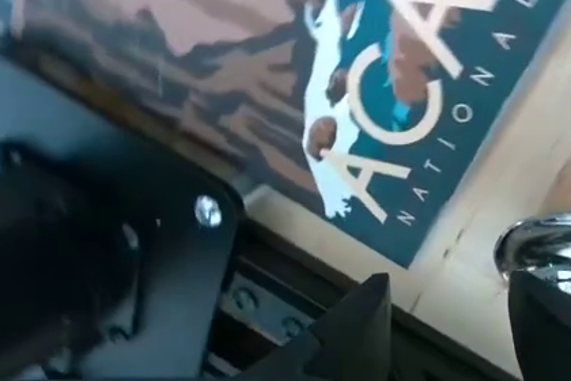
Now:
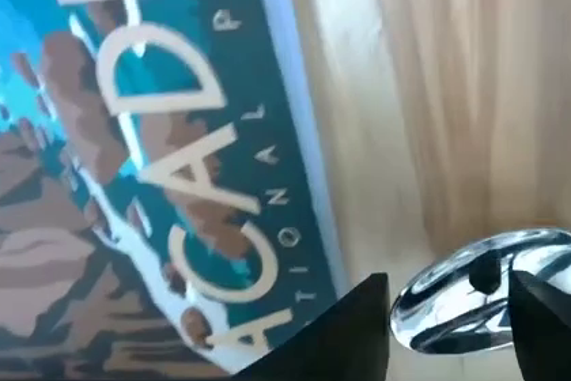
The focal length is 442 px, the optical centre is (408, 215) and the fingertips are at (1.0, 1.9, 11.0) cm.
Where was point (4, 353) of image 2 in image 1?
[148, 55]
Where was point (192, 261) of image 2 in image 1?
[364, 82]
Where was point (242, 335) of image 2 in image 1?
[354, 165]
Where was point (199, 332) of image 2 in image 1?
[320, 141]
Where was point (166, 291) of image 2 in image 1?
[322, 92]
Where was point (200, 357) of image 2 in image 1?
[305, 162]
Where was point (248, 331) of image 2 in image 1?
[361, 165]
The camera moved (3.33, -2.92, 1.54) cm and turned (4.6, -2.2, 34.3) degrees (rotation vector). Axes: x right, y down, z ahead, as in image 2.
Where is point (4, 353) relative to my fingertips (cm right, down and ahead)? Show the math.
Same point in image 1: (148, 55)
Lens distortion: small
Without the rotation = (148, 55) rotated by (-4.6, 2.2, -34.3) degrees = (139, 257)
Parallax in x = 139 − 4 = 135 px
Pixels from centre = 139 − 408 = -269 px
Depth = (focal length × move right − pixels from centre × move ahead) ÷ parallax = (442 × 3.33 − (-269) × 1.54) ÷ 135 = (1471.86 − (-414.26)) ÷ 135 = 1886.12 ÷ 135 = 14.0 cm
Right of the camera ≈ -13.0 cm
Down from the camera ≈ 4.4 cm
From the fingertips = (right, down, depth) − fingertips = (-13.0, 4.4, 14.0) − (1.0, 1.9, 11.0) = (-14.0, 2.5, 3.0) cm
If I closed now, would that point be between the fingertips? no
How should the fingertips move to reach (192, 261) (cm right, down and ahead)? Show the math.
Same point in image 1: (364, 82)
Lens distortion: small
Without the rotation = (364, 82) rotated by (-4.6, 2.2, -34.3) degrees = (325, 160)
Parallax in x = 325 − 192 = 133 px
Pixels from centre = 325 − 408 = -83 px
Depth = (focal length × move right − pixels from centre × move ahead) ÷ parallax = (442 × 3.33 − (-83) × 1.54) ÷ 133 = (1471.86 − (-127.82)) ÷ 133 = 1599.68 ÷ 133 = 12.0 cm
Right of the camera = (x − centre x) × depth ÷ focal length = (192 − 408) × 12.0 ÷ 442 = -5.9 cm
Down from the camera = (y − centre y) × depth ÷ focal length = (261 − 215) × 12.0 ÷ 442 = 1.2 cm
From the fingertips = (right, down, depth) − fingertips = (-5.9, 1.2, 12.0) − (1.0, 1.9, 11.0) = (-6.9, -0.7, 1.0) cm
If I closed now, would that point be between the fingertips? no
